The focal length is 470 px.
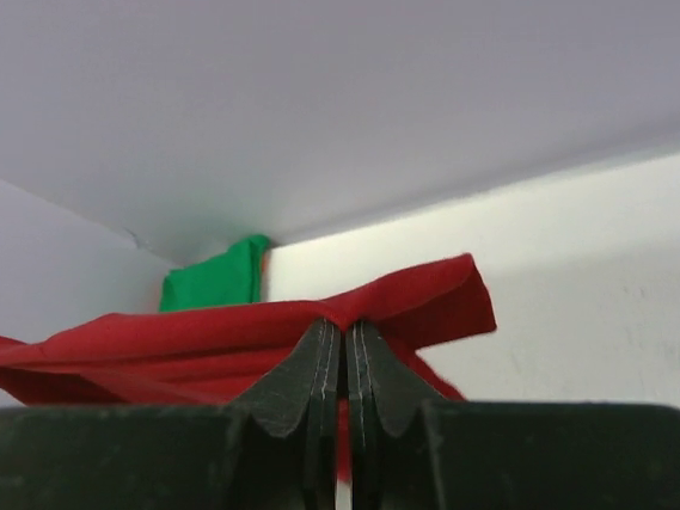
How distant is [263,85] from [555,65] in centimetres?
32.2

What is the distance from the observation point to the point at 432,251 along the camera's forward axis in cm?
70.2

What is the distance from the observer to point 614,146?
1.914ft

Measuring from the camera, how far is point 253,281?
0.873 m

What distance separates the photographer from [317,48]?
0.502 metres

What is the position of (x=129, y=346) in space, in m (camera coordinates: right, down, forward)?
(-0.080, 0.035, 0.178)

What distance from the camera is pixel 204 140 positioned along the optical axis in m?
0.661

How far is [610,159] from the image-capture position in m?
0.598

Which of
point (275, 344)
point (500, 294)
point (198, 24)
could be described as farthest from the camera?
point (500, 294)

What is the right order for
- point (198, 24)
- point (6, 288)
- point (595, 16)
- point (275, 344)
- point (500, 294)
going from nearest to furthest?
point (275, 344) → point (595, 16) → point (198, 24) → point (500, 294) → point (6, 288)

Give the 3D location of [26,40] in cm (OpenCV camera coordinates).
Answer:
(-35.2, -24.2, 53.0)

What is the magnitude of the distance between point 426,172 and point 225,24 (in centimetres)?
32.8

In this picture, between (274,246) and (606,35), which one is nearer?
(606,35)

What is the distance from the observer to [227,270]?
2.981 feet

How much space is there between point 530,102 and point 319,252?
0.432m

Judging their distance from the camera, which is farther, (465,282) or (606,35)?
(606,35)

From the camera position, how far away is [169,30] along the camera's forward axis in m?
0.500

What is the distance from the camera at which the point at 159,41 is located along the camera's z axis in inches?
20.23

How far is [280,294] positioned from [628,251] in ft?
1.789

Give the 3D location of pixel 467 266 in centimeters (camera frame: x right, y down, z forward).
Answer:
(4.3, 0.4, 15.8)

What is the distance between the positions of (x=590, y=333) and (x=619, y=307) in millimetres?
43

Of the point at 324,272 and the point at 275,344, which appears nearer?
the point at 275,344

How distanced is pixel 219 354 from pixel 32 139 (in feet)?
2.313
